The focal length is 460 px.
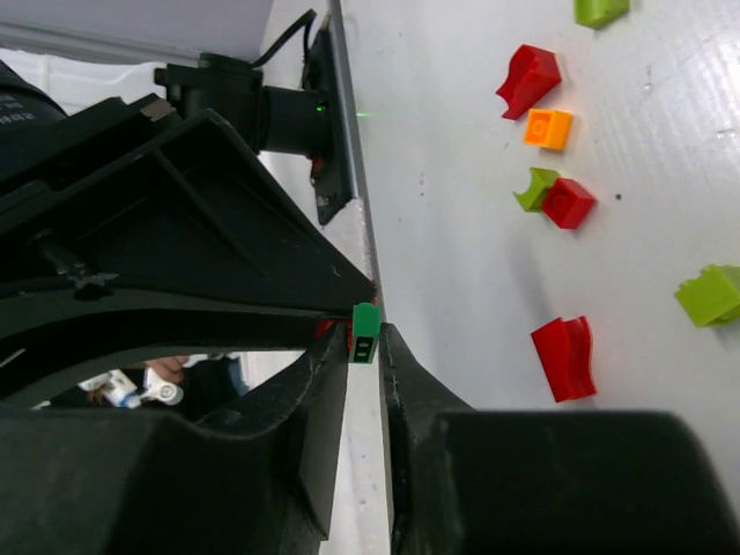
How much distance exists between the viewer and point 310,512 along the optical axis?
0.316 ft

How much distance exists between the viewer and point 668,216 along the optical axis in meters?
0.16

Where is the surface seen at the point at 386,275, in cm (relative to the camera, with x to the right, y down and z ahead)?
(0.6, 0.1, 36.2)

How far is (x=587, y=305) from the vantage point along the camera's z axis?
0.634ft

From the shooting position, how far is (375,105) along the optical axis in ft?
1.24

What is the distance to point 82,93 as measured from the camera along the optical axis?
14.38 inches

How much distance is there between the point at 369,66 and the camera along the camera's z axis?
1.277ft

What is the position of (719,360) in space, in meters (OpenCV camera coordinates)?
(0.112, 0.028, 0.148)

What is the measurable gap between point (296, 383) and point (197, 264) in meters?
0.06

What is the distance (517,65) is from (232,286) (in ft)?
0.54

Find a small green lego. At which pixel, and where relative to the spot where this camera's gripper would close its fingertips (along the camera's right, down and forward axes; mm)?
(367, 330), offset (2, -2, -16)

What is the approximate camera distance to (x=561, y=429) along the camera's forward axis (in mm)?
33

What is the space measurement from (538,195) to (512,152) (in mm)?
43

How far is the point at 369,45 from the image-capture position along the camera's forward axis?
0.39 meters

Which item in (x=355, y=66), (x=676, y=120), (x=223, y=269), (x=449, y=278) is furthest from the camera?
(x=355, y=66)

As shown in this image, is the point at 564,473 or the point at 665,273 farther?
the point at 665,273

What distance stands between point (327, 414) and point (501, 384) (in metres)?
0.15

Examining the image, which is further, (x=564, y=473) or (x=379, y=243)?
(x=379, y=243)
